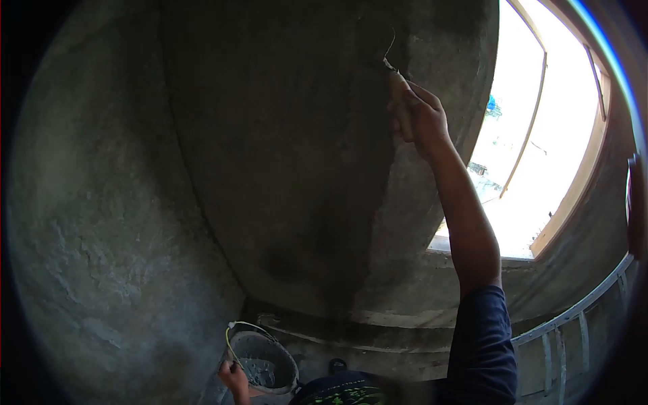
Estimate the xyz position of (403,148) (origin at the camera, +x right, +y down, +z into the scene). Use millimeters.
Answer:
(210, -155, 511)

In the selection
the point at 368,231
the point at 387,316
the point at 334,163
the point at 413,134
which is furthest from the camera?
the point at 387,316

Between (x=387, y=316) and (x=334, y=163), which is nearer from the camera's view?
(x=334, y=163)

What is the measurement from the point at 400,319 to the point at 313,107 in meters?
1.365

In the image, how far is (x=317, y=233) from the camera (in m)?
0.779

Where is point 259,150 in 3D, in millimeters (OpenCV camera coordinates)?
(-198, -171, 606)

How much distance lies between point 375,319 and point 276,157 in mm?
1239

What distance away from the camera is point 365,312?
3.883 feet

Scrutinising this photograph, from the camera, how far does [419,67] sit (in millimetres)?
357

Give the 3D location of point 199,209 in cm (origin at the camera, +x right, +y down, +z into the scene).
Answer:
(-56.4, 1.3, 82.7)

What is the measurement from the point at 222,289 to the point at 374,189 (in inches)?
42.24

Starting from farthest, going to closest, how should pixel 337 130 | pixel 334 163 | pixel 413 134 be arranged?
pixel 334 163 > pixel 337 130 > pixel 413 134

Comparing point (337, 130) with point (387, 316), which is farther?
point (387, 316)

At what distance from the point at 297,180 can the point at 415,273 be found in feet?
2.147

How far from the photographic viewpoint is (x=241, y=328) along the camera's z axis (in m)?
1.329

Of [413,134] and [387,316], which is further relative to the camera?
[387,316]

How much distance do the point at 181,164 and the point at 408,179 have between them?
0.807 m

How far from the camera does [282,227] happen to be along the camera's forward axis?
798 millimetres

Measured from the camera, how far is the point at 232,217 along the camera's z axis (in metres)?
0.835

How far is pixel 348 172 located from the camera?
59.5 cm

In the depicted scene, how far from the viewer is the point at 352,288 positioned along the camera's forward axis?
0.990 meters

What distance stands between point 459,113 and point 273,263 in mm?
972

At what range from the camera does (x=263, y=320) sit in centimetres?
127.4
